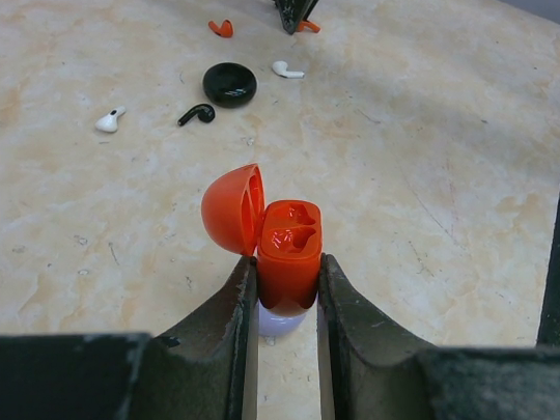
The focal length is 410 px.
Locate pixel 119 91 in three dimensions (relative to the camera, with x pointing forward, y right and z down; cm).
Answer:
(36.7, -14.4, -10.7)

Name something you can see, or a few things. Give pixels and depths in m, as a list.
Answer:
- red charging case [287, 258]: 0.119 m

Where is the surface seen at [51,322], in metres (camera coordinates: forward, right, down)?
(0.247, -0.139, 0.068)

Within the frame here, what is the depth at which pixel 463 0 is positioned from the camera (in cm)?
55.7

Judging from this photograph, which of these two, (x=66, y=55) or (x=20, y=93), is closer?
(x=20, y=93)

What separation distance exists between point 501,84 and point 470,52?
6.1 centimetres

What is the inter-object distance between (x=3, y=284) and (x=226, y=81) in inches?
9.20

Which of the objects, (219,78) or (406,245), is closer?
(406,245)

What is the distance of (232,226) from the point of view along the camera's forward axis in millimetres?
120

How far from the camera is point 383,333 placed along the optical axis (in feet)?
0.256

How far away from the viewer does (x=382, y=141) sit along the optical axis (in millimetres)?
374

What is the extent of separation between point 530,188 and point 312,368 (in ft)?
0.875

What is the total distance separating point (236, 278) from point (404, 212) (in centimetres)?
24.6

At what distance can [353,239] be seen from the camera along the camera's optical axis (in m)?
0.309

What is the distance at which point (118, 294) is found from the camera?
0.860 feet

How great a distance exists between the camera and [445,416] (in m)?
0.033

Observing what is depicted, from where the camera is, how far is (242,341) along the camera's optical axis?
8.7cm

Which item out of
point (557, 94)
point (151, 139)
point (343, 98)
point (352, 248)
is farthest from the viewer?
point (557, 94)
